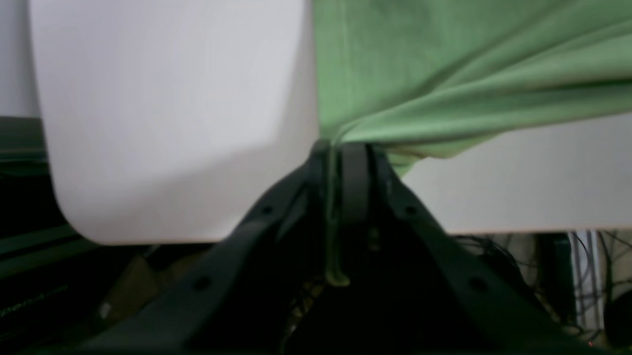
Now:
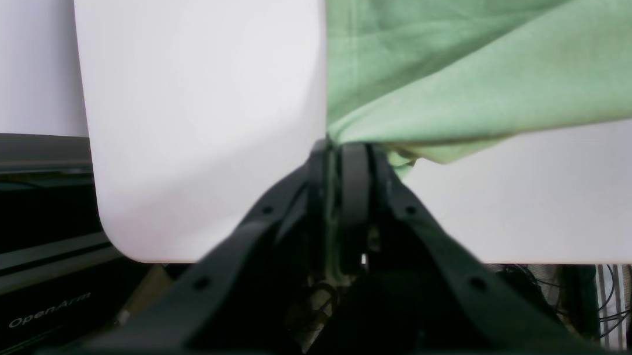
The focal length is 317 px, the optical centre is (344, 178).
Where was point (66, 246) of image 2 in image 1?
[41, 238]
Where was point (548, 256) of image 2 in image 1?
[531, 230]
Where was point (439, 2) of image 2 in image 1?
out of view
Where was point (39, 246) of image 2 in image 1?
[12, 237]
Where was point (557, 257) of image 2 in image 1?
[539, 231]
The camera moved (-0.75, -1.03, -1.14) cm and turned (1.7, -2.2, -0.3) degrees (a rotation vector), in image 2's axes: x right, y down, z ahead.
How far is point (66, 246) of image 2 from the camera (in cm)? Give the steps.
In image 1: (41, 238)
Lens distortion: small
Without the rotation = (41, 238) rotated by (-1.7, 2.2, 0.3) degrees = (61, 244)
Disparity in x = 61 - 66 = -5 px, too small to triangulate
Estimated depth ~ 92.0 cm
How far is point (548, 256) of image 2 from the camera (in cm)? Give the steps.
In image 1: (531, 230)
Lens distortion: small
Without the rotation = (531, 230) rotated by (-1.7, 2.2, 0.3) degrees = (549, 242)
Disparity in y = 242 - 256 = -14 px
Pixels from centre = 242 - 178 = 64 px
Depth = (focal length * move down - pixels from centre * move ahead) / disparity = (317 * (-1.03) - 64 * (-1.14)) / (-14) = (-326.51 - (-72.96)) / (-14) = -253.55 / (-14) = 18.1 cm
